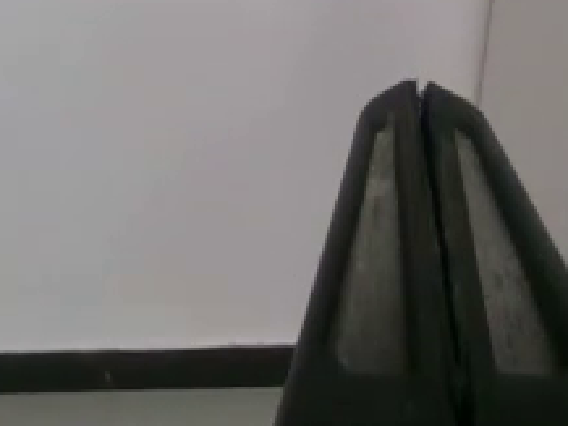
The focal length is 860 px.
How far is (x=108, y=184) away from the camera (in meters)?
0.74

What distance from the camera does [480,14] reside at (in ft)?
2.10

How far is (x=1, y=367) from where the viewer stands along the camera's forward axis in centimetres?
86.6

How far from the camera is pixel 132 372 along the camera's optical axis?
2.874ft

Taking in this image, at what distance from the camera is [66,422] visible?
2.903 feet

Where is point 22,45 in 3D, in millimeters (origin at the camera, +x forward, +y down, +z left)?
(654, -128, 198)

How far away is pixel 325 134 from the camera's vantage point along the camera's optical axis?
0.71 m

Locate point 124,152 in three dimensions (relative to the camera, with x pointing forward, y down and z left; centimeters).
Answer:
(71.9, -5.1, 13.2)

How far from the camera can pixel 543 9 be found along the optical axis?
1.667 ft

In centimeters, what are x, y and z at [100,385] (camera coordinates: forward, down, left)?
(88.5, 17.2, 18.2)

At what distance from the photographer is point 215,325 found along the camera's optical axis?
853 mm

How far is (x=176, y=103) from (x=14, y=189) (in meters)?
0.17

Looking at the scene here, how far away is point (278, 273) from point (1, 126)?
0.28 metres

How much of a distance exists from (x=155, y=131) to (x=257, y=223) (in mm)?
129

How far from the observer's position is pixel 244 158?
0.72 metres
